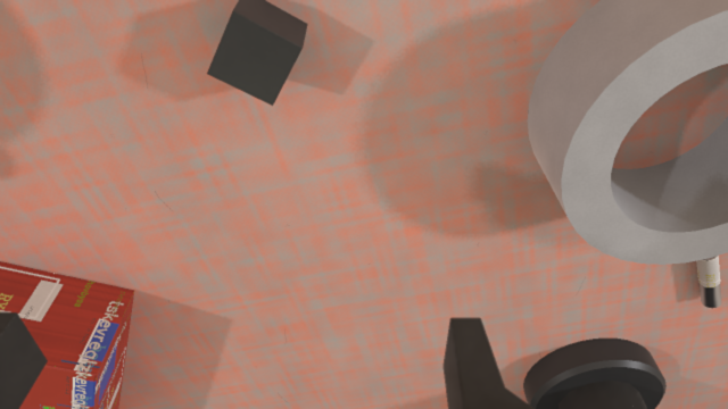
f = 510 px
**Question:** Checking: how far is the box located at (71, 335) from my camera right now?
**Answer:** Estimated at 264 mm.

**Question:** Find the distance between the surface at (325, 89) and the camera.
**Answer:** Around 224 mm.

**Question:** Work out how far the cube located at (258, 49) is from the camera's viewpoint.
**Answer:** Its depth is about 185 mm.

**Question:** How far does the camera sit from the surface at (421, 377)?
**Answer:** I'd estimate 358 mm.

